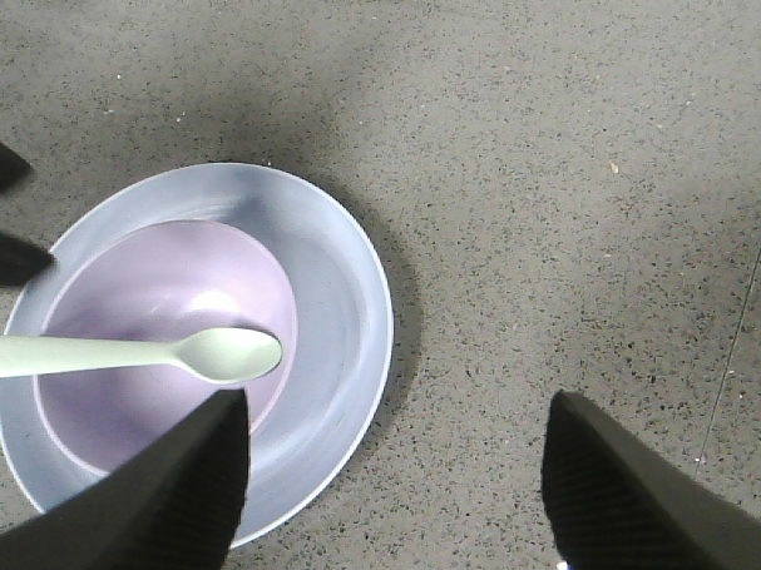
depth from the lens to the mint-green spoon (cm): 33.9
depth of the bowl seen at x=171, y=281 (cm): 35.6
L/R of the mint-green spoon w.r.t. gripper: left
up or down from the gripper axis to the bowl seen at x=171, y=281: down
